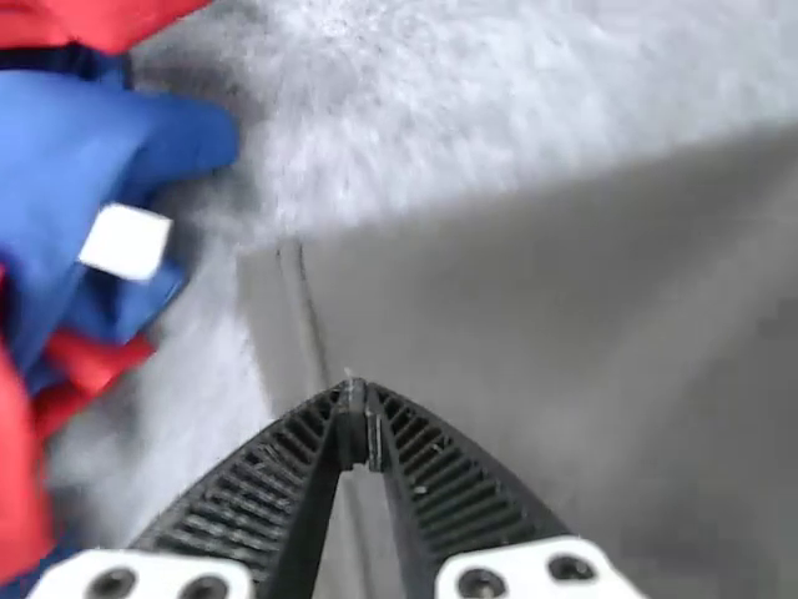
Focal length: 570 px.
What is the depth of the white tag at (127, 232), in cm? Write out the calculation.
Actual size ~ 1.6 cm
Edge pixels: (114, 275), (135, 208)
Size in the image = sqrt((135 - 114)**2 + (275 - 208)**2) = 70 px
Distance from the camera = focal length * actual size / size in the image = 570 * 1.6 / 70 = 13.0 cm
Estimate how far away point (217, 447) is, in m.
0.174
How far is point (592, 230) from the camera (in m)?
0.163
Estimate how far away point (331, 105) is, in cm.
16.4
